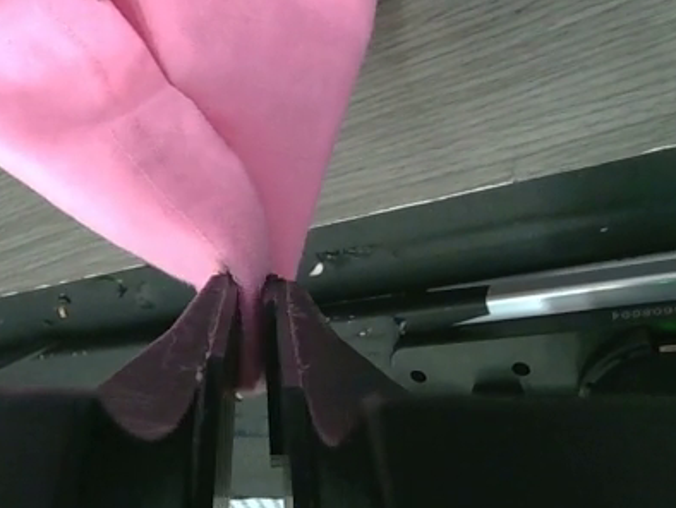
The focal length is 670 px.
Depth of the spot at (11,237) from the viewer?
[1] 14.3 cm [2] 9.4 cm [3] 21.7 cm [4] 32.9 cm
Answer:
4
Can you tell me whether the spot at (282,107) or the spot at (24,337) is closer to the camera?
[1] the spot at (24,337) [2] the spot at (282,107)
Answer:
2
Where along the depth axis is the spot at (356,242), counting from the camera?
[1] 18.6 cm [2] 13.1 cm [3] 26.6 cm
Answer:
3
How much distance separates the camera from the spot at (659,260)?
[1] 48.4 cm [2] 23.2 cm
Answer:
2
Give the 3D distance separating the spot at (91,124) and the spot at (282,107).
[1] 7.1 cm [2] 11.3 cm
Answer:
1
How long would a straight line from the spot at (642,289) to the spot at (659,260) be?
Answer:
1.1 cm.
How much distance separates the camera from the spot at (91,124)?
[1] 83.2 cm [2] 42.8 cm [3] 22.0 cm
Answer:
3
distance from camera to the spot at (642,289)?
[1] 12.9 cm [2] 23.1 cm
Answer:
2
